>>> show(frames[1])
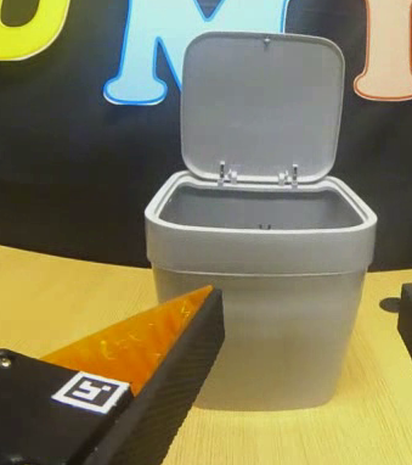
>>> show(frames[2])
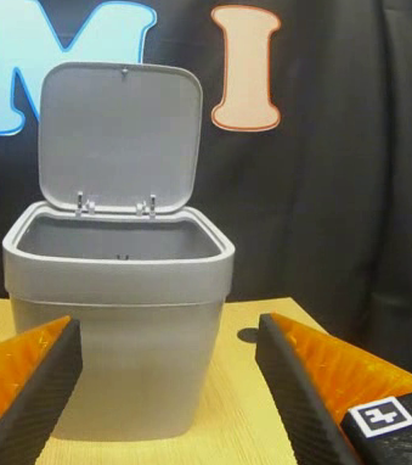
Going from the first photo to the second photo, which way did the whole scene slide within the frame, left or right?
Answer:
left
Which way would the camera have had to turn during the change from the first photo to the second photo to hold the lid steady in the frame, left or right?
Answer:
left
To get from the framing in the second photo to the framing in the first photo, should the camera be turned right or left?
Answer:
left
